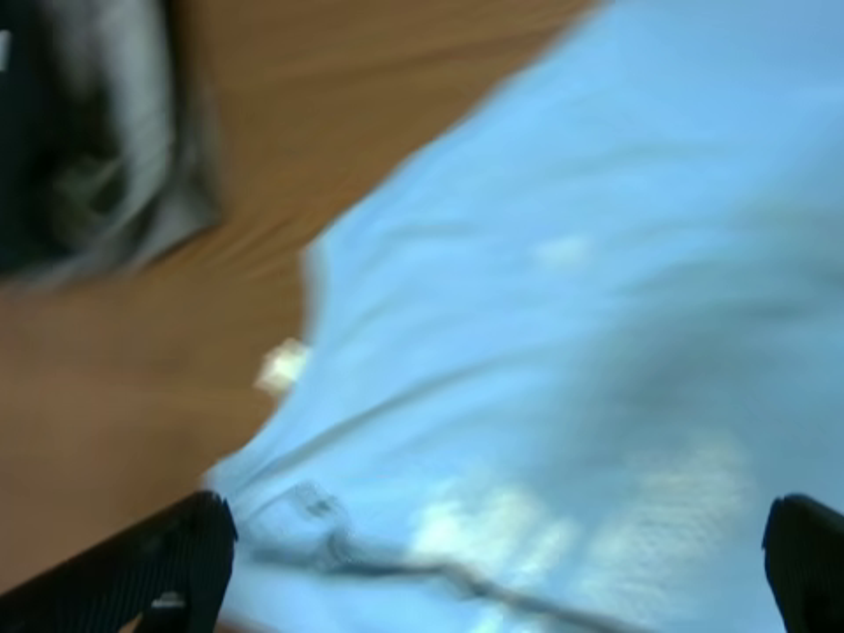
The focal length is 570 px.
Which side of the image, right or left, is nearer to the fabric seen at (649, 331)?

right

Tapping the fabric seen at (649, 331) on its right edge sends it which way, away from the centre or toward the centre of the image?

toward the centre

